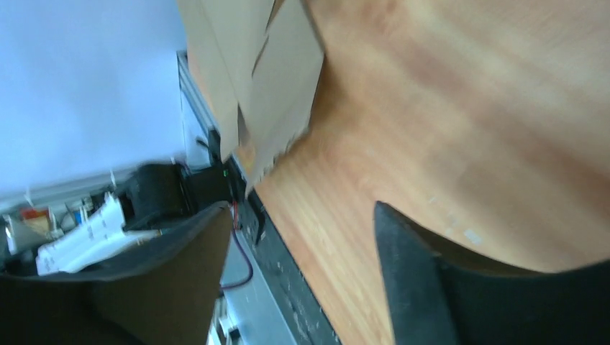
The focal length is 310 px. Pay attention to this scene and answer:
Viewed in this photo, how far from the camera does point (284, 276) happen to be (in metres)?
0.391

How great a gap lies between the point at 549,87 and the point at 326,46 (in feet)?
0.449

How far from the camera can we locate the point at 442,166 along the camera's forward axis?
0.516 feet

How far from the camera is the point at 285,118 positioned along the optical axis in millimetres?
281

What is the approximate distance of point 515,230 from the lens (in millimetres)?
133

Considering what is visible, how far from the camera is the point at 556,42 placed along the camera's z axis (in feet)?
0.346

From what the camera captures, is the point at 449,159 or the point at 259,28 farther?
the point at 259,28

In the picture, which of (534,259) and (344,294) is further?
(344,294)

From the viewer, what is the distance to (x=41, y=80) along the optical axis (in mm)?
522

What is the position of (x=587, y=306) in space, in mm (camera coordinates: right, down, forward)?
(35, 17, 38)

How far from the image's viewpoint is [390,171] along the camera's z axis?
0.623ft

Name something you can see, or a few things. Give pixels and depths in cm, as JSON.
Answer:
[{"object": "wooden bench", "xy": [446, 108], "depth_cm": 14.7}]

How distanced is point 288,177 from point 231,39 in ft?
0.577

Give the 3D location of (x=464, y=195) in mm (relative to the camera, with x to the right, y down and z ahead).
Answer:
(79, 12, 150)

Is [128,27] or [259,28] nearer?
[259,28]

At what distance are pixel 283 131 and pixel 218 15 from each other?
0.198m

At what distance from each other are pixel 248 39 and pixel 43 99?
466 millimetres

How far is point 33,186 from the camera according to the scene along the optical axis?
2.139ft
